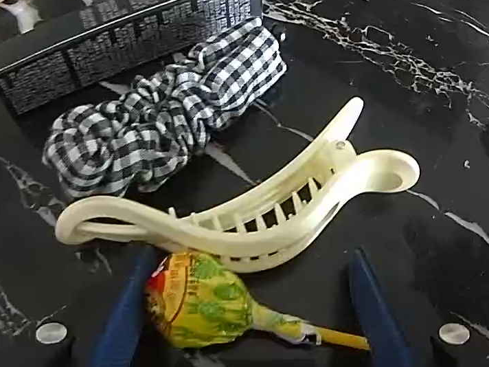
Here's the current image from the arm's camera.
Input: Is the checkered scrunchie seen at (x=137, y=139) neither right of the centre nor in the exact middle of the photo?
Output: Yes
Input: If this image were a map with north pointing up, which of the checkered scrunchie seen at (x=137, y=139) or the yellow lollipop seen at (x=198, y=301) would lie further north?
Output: The checkered scrunchie
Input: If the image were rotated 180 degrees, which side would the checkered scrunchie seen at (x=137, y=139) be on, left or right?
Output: Right
